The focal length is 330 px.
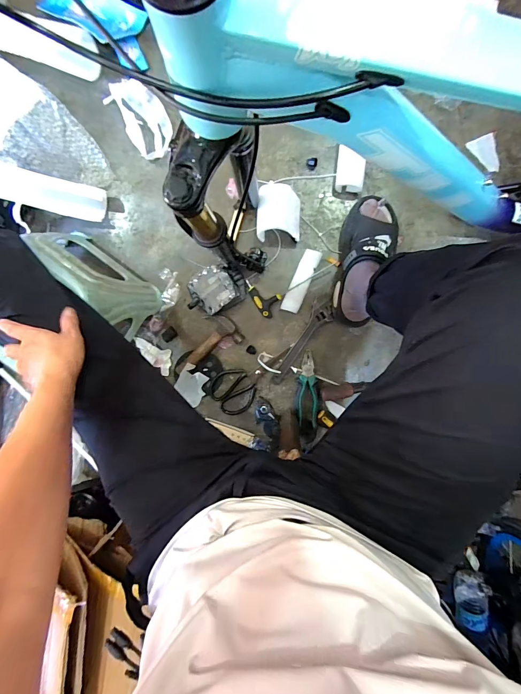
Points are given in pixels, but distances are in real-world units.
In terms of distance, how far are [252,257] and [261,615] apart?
575 mm

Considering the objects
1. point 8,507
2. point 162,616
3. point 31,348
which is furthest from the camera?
point 31,348

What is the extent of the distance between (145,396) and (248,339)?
1.058 ft

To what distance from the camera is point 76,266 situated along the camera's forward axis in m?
0.605

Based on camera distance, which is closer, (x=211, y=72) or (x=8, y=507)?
(x=211, y=72)

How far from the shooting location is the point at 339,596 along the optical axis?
0.848ft

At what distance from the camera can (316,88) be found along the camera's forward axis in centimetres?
20.6

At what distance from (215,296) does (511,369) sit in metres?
0.581

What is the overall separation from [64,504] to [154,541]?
16.0 cm

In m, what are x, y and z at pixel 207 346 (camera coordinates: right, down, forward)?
(-0.124, -0.001, 0.760)

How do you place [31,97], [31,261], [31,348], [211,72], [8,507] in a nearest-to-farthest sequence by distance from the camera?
[211,72] < [8,507] < [31,348] < [31,261] < [31,97]

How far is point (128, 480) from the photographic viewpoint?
1.489 ft

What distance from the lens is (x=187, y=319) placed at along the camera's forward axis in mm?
801

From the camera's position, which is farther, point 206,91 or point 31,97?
point 31,97

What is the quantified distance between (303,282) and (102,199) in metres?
0.486

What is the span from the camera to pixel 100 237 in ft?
2.550

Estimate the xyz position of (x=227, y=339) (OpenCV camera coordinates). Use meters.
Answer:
(-0.080, -0.019, 0.793)

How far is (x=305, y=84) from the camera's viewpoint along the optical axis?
205 mm

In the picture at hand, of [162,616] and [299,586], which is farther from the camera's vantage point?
[162,616]

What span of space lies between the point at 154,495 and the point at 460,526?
0.372 metres

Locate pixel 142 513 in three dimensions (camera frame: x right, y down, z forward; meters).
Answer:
(-0.161, 0.226, 0.445)

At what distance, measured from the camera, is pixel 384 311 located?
49.5 cm

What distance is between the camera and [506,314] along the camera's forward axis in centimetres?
28.3
